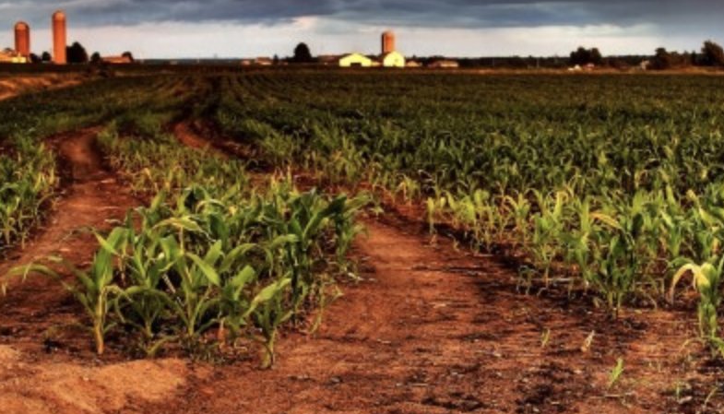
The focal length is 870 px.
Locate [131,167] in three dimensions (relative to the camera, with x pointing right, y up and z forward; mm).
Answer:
(-4122, 738, 16827)

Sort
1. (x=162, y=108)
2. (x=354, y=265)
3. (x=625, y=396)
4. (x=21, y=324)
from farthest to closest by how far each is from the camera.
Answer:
1. (x=162, y=108)
2. (x=354, y=265)
3. (x=21, y=324)
4. (x=625, y=396)

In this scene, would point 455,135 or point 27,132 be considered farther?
point 27,132

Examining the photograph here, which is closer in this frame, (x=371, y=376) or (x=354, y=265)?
(x=371, y=376)

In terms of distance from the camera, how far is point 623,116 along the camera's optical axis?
1191 inches

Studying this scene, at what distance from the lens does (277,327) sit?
5.58m

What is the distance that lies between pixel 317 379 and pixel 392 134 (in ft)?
48.7

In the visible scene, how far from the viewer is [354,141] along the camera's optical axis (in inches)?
780

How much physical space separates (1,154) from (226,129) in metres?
9.75

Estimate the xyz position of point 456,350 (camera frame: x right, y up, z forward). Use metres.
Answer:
(0.60, -0.91, 5.45)

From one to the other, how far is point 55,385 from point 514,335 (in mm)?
2809

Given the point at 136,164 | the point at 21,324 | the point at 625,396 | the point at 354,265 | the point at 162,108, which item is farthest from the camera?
the point at 162,108

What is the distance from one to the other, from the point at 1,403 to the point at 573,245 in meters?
4.10

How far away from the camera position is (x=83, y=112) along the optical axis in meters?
33.8

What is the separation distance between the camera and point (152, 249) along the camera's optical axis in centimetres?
585

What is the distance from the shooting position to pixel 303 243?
6.53 m

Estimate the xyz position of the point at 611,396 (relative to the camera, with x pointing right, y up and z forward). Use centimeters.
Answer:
(132, -101, 446)

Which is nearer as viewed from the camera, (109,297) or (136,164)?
(109,297)

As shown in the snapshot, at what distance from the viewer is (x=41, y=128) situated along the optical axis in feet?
84.1

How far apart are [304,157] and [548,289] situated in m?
10.8

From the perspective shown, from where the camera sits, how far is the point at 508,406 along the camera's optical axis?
437cm

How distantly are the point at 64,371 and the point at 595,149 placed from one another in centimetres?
1232

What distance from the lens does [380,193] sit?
13662mm
